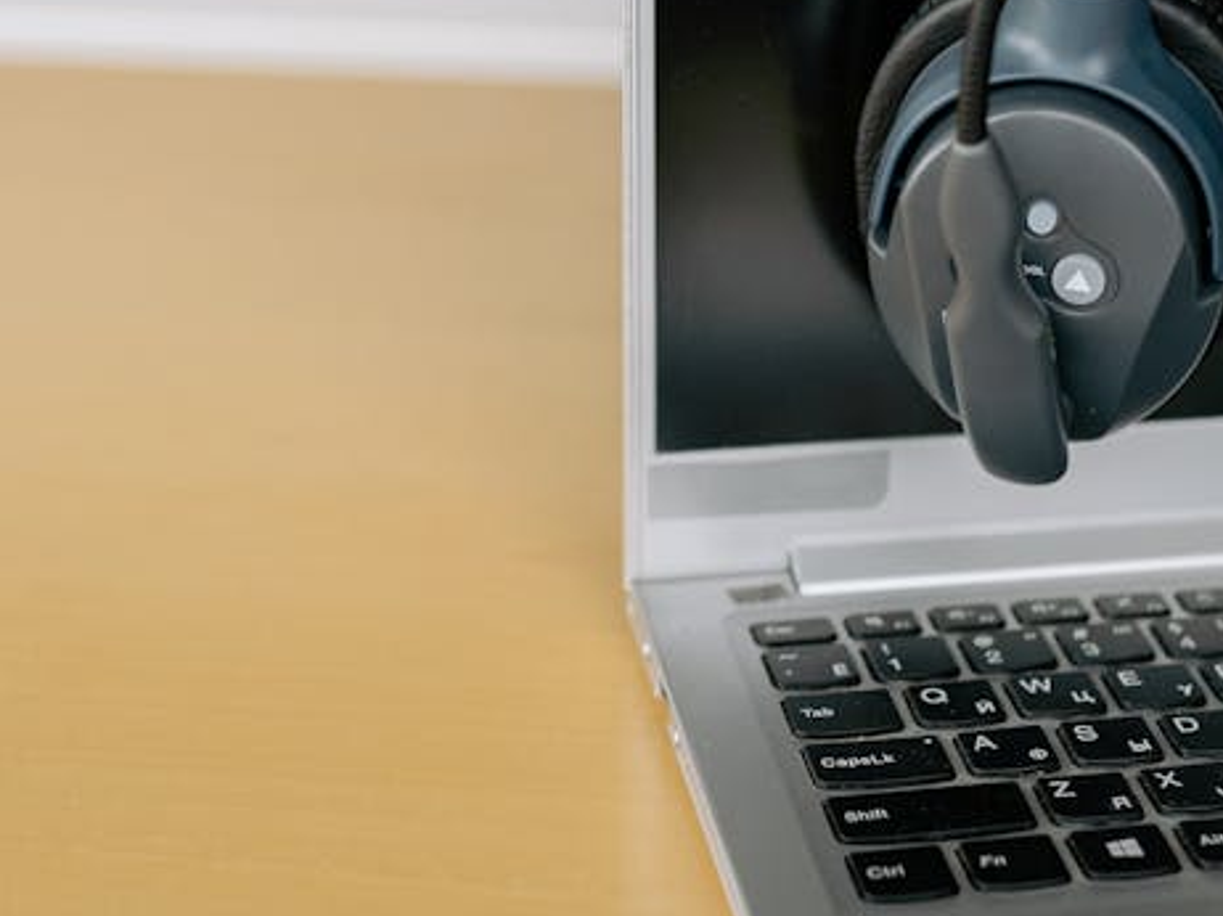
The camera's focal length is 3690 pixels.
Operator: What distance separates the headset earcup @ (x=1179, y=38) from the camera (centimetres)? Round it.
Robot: ~68 cm
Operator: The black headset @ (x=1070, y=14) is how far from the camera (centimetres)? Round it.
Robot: ~65 cm
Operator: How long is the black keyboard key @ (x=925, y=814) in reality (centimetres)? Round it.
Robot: ~3 cm
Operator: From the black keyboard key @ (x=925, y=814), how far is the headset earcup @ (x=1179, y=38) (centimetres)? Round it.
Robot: ~15 cm
